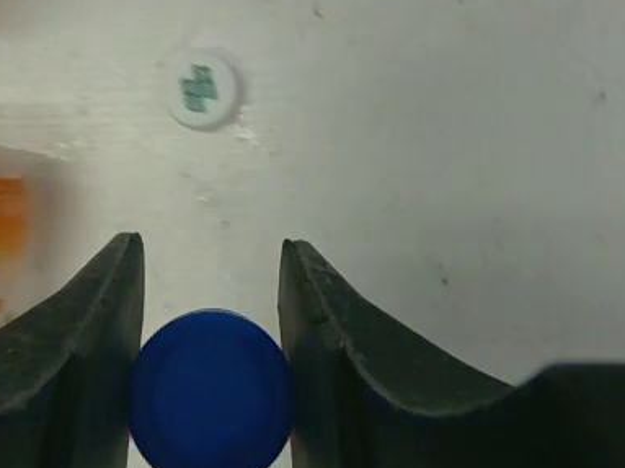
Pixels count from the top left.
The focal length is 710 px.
Q1. Suppose both were swapped for identical balls at the same spots. Which ball would appear tinier, the white cap seen at [203, 82] or the blue cap seen at [212, 375]?
A1. the white cap

Q2. Would you need to subtract from the blue cap seen at [212, 375]'s x-coordinate to reach the centre's x?
A2. no

Q3. If you read the image row by row starting at the top edge, which of the blue cap seen at [212, 375] or the white cap seen at [203, 82] comes up first?
A3. the white cap

